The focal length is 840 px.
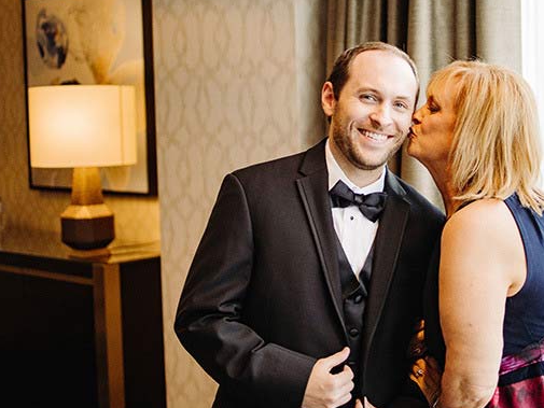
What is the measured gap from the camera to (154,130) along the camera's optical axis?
4260mm

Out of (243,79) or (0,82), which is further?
(0,82)

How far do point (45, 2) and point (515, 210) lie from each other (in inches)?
148

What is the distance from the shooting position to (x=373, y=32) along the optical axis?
275cm

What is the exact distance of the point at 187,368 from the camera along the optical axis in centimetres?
328

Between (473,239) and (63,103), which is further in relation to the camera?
(63,103)

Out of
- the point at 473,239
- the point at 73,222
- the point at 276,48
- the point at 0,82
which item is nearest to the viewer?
the point at 473,239

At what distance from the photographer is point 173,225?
3.32 m

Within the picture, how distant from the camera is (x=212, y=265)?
1.83 metres

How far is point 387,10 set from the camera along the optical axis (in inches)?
108

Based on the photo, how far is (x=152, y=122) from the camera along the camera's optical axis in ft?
13.9

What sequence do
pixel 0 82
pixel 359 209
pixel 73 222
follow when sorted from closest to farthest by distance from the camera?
pixel 359 209 < pixel 73 222 < pixel 0 82

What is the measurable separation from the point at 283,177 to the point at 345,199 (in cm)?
15

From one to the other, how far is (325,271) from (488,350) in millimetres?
399

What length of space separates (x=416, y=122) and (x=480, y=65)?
20cm

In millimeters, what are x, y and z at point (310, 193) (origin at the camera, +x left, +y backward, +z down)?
(-87, -1867, -24)

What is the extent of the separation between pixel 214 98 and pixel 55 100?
3.80 feet

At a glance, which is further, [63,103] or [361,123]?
[63,103]

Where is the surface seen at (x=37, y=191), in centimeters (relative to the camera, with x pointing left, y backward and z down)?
(136, -498, -8)

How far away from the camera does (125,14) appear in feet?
14.0

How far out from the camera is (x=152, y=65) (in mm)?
4230

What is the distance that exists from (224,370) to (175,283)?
157 cm

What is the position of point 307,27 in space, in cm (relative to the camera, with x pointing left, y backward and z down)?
(-12, -287, -61)
